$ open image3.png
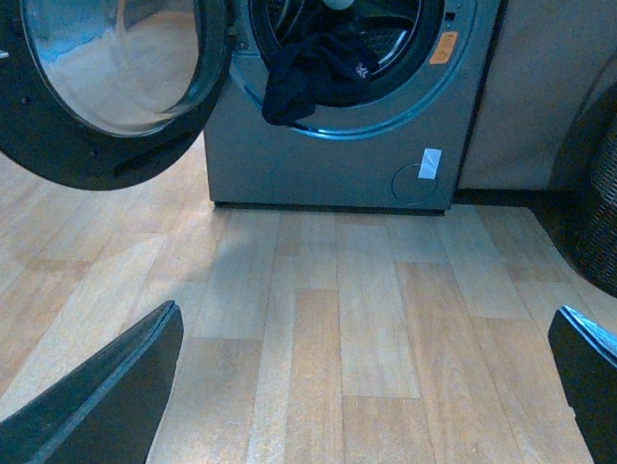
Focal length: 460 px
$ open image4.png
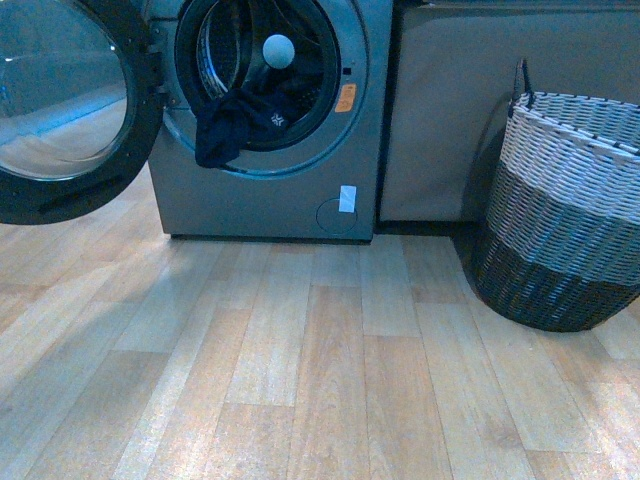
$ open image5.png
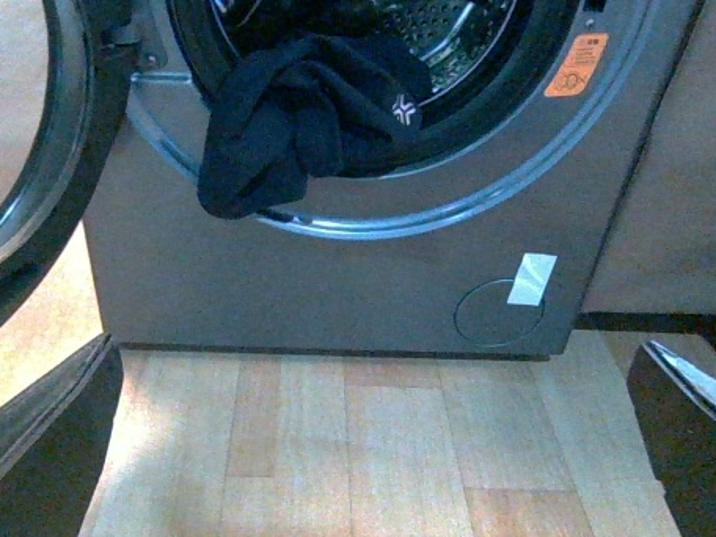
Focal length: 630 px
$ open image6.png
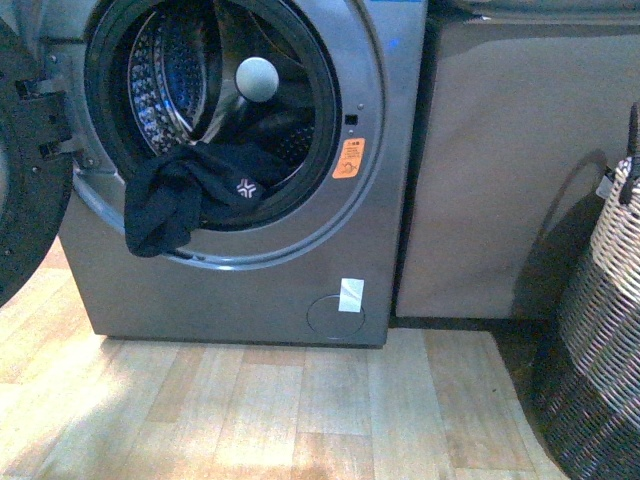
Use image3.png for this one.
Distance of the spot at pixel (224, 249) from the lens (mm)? 1059 mm
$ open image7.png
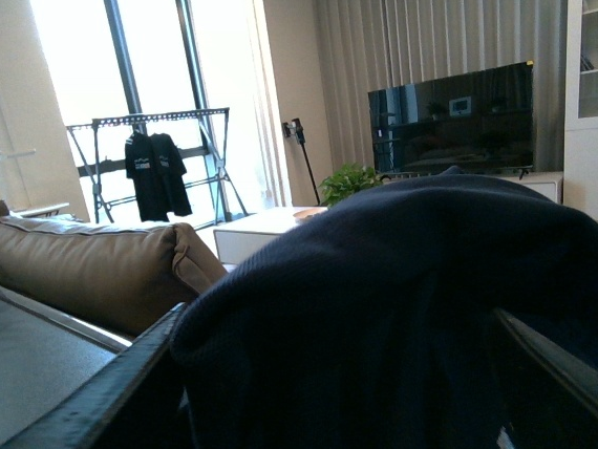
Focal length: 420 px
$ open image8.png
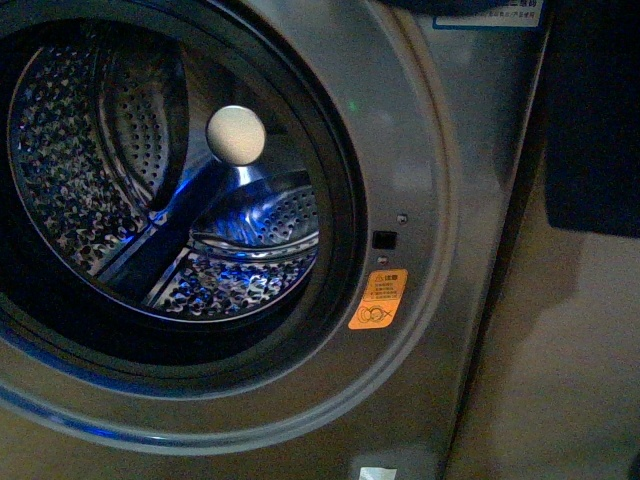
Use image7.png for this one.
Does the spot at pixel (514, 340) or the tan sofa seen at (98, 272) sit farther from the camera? The tan sofa seen at (98, 272)
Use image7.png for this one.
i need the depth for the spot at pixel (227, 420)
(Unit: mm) 80 mm
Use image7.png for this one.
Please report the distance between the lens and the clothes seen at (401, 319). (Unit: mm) 104 mm
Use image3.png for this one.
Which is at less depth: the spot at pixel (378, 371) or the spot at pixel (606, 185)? The spot at pixel (378, 371)
